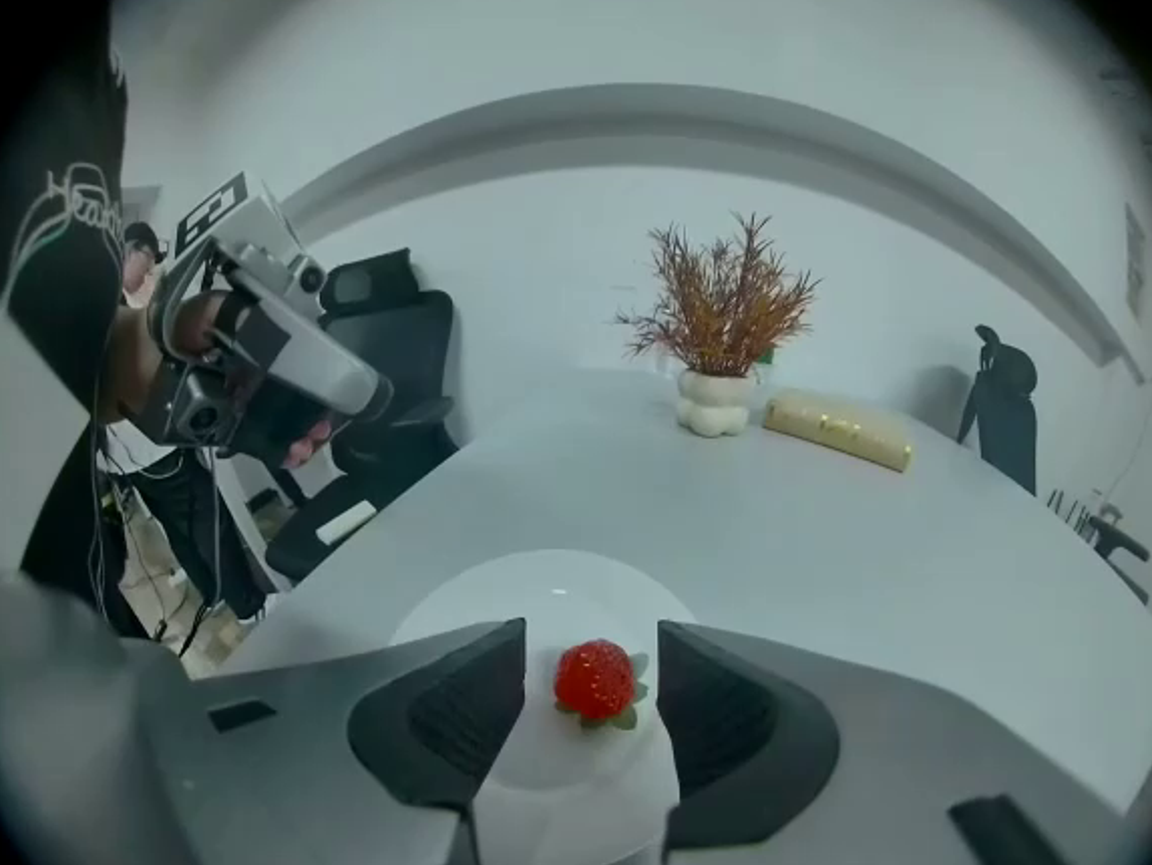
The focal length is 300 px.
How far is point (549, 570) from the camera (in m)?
0.174
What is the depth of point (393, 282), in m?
0.713
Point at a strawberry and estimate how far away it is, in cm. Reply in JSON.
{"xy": [610, 697], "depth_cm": 10.1}
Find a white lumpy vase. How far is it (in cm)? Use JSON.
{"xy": [712, 405], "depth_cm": 37.2}
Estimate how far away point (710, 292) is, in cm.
29.7
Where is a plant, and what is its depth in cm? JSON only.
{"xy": [730, 300], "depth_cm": 29.2}
